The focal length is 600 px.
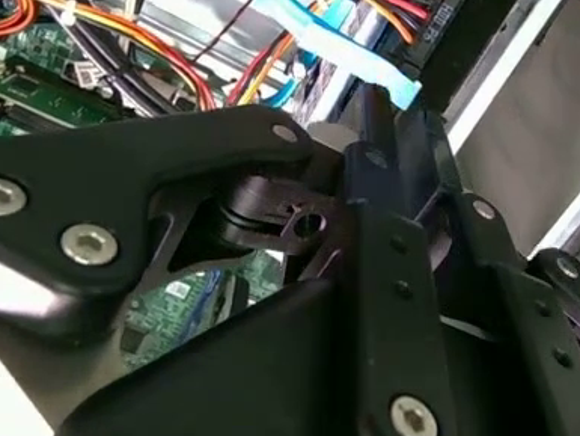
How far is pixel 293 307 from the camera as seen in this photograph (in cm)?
8.5

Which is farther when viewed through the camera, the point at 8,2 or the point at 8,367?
the point at 8,2

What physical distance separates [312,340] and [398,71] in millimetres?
101

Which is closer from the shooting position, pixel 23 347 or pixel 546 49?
pixel 23 347

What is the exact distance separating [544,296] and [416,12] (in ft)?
0.296

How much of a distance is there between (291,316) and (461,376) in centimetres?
2.6

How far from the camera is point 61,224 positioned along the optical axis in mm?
75

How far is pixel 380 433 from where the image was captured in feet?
0.207

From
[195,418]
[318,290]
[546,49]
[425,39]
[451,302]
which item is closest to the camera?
[195,418]

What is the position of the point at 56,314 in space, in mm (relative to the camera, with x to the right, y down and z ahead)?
(-26, 11, 71)

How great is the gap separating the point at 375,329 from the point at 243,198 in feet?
0.142

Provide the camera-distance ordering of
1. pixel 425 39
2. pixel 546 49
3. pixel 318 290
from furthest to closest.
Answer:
pixel 546 49 > pixel 425 39 > pixel 318 290

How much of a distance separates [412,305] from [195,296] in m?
0.321

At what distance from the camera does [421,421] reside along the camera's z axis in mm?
67

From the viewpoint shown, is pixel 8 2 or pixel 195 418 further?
pixel 8 2

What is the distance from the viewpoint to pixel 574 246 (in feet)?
0.565

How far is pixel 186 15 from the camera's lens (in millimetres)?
315

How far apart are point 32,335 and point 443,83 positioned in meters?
0.131

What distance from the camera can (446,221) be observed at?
0.120 meters

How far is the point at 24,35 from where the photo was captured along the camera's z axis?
1.024ft

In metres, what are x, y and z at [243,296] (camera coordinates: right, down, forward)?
(-0.025, 0.043, 0.340)

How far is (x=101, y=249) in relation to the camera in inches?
2.92

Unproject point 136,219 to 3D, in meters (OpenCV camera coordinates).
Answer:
(-0.020, 0.000, 0.080)
